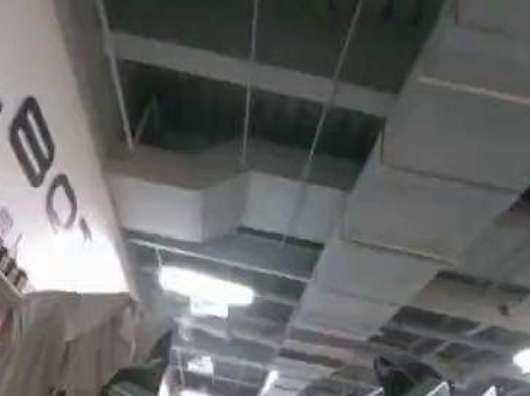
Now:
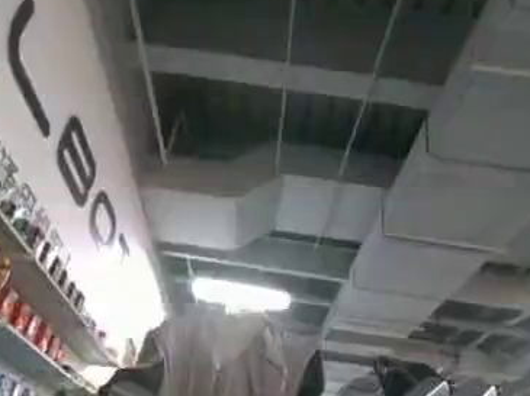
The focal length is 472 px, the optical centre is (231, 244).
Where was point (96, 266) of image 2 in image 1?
[52, 248]
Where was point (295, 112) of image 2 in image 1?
[262, 110]
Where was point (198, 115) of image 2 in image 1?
[171, 106]
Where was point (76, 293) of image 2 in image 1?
[16, 271]
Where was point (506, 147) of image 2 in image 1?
[454, 159]
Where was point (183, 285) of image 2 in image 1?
[151, 275]
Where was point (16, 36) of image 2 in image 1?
out of view
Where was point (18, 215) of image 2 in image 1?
out of view
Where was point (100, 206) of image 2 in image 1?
[59, 189]
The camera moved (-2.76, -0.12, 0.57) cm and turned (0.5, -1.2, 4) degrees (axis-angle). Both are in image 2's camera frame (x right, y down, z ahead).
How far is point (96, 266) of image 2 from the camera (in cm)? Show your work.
Match in image 1: (52, 248)
Lens distortion: small
Without the rotation = (52, 248) rotated by (-0.5, 1.2, -4) degrees = (64, 264)
Shift in x = 64 − 96 = -32 px
Pixels from centre = 64 − 231 = -167 px
Depth = (focal length × move right − pixels from centre × move ahead) / shift = (472 × (-2.76) − (-167) × 0.57) / (-32) = (-1302.72 − (-95.19)) / (-32) = -1207.53 / (-32) = 37.7 cm
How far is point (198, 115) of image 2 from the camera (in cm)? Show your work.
Match in image 1: (171, 106)
Lens distortion: small
Without the rotation = (171, 106) rotated by (-0.5, 1.2, -4) degrees = (172, 115)
Shift in x = 172 − 198 = -26 px
Pixels from centre = 172 − 231 = -59 px
Depth = (focal length × move right − pixels from centre × move ahead) / shift = (472 × (-2.76) − (-59) × 0.57) / (-26) = (-1302.72 − (-33.63)) / (-26) = -1269.09 / (-26) = 48.8 cm
